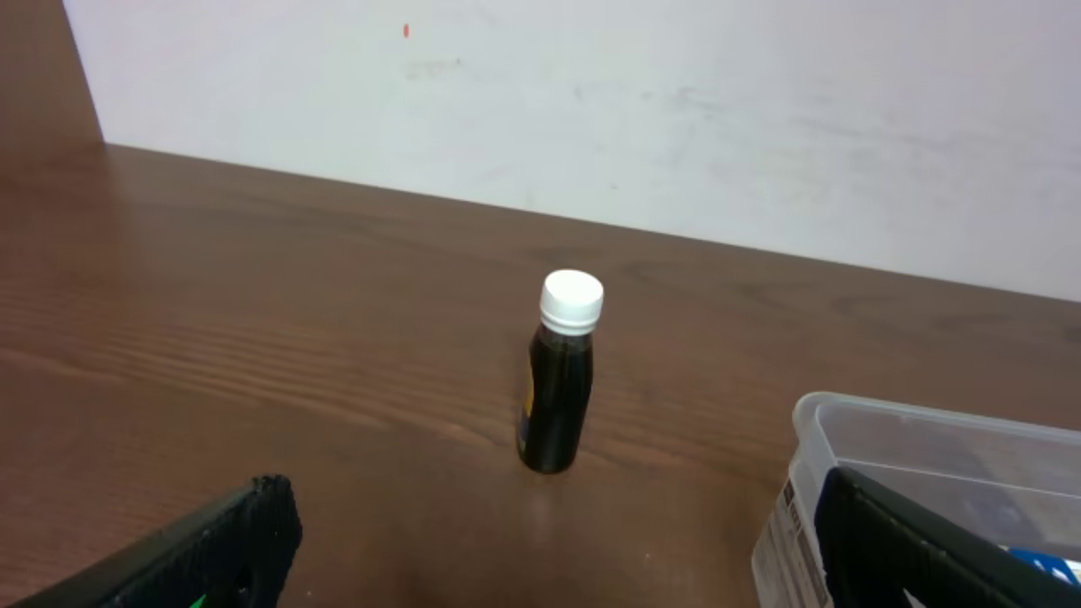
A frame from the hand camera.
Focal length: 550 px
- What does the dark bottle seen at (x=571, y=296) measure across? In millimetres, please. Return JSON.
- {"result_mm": 31}
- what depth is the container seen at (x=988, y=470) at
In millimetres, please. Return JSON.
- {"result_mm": 248}
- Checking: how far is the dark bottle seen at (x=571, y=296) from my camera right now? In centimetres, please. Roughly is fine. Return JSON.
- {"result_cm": 26}
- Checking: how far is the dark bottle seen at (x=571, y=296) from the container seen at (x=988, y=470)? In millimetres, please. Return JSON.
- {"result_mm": 207}
